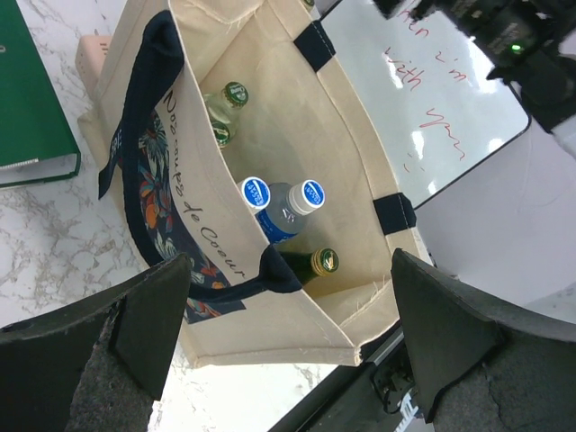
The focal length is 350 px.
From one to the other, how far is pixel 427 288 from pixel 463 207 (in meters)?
0.777

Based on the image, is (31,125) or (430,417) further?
(31,125)

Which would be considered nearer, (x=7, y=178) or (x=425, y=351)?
(x=425, y=351)

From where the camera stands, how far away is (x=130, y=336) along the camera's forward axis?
9.5 cm

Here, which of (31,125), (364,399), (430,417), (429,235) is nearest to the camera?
(430,417)

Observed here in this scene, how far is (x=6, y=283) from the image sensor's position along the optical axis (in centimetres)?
34.3

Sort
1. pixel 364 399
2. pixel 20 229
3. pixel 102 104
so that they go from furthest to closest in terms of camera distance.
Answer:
1. pixel 364 399
2. pixel 102 104
3. pixel 20 229

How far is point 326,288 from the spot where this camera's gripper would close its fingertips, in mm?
258

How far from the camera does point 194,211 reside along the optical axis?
0.926ft

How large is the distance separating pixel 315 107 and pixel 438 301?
1.023ft

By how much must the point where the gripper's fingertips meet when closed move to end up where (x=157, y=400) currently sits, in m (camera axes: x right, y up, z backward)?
(-0.043, -0.042, 0.035)

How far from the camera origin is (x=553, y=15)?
1.120 ft

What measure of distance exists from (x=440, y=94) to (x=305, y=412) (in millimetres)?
602

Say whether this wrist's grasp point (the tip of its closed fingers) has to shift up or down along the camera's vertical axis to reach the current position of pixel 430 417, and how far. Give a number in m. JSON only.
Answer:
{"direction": "down", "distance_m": 0.043}

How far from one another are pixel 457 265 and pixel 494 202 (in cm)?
18.4

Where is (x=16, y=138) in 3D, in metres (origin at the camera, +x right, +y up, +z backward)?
(-0.258, 0.074, -0.325)

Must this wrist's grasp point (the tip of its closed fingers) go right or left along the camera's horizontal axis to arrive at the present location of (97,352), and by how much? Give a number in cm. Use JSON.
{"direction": "left", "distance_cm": 4.3}

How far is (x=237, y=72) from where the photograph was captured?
1.322 feet

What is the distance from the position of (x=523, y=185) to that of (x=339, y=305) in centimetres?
59.9

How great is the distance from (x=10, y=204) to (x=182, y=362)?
25.4cm

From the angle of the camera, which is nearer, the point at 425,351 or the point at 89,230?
the point at 425,351

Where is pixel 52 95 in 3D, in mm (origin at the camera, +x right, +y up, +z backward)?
(-240, 121, -348)

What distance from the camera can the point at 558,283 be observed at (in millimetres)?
724

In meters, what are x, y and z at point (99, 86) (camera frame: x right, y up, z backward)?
(-0.211, 0.142, -0.381)

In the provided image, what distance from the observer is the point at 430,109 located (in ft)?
2.225

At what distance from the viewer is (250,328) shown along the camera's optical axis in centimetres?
32.6

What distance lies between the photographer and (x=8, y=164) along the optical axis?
318 mm
